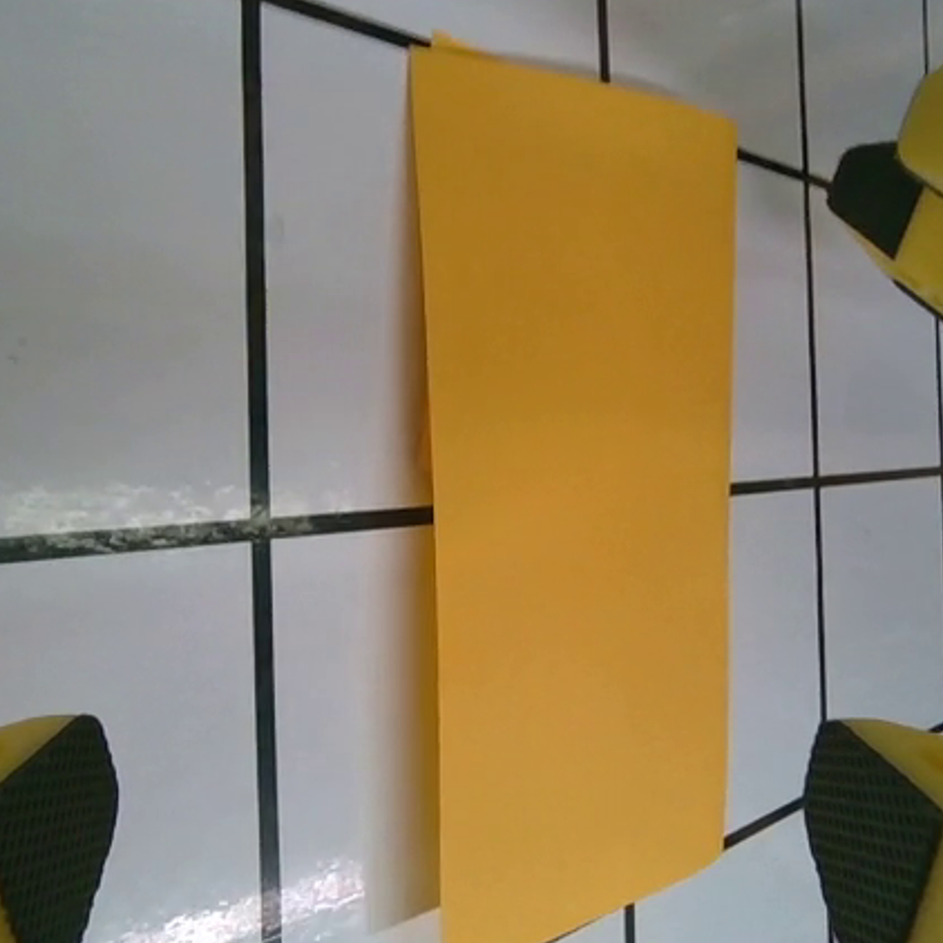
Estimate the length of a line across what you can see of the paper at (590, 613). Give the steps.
True span ≈ 20.5 cm
Edge pixels: (571, 76), (602, 911)
Span in the image = √((602 - 571)² + (911 - 76)²) = 836 px
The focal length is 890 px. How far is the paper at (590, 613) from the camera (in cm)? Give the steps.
Distance from the camera = focal length · true span / span in the image = 890 · 20.5 / 836 = 21.8 cm
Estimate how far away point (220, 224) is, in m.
0.158
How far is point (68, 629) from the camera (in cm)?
13.9
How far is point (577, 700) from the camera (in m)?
0.212
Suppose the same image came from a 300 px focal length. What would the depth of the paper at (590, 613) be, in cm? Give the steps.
Distance from the camera = focal length · true span / span in the image = 300 · 20.5 / 836 = 7.4 cm
